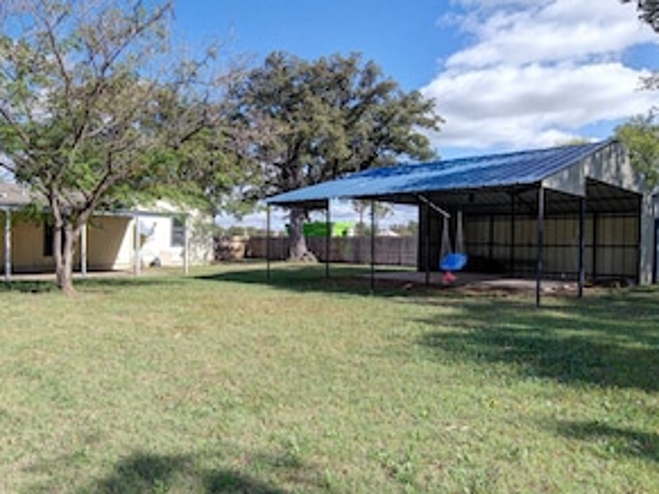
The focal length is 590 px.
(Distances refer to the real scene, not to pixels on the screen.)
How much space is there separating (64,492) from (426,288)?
12.7m

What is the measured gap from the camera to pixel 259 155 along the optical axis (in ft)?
77.1

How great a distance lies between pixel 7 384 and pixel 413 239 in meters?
27.2

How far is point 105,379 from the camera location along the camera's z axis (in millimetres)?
5046

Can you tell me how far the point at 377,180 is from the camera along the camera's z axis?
17.5 metres

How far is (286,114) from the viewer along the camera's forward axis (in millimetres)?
28872

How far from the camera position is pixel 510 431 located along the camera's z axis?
4294mm

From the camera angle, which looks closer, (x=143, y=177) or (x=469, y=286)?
(x=143, y=177)

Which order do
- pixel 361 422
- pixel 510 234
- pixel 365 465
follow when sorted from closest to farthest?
pixel 365 465 → pixel 361 422 → pixel 510 234

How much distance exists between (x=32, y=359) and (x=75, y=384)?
1.21m

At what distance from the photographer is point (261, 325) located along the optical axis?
850 cm

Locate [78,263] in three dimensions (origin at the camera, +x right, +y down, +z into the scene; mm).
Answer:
(-9156, 604, 19890)

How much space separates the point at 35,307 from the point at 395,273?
13.0 metres

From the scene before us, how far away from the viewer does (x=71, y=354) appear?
600 cm

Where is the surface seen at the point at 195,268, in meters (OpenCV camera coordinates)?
(-5.46, 0.84, 22.69)

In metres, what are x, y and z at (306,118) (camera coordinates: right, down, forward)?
(-1.33, -6.08, 27.99)

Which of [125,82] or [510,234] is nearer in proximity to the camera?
[125,82]

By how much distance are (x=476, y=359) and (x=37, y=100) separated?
8805 millimetres

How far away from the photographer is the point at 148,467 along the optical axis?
3.27m

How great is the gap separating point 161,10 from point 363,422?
28.3 ft

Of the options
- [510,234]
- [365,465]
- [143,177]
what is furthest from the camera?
[510,234]

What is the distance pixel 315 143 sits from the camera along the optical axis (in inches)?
1120
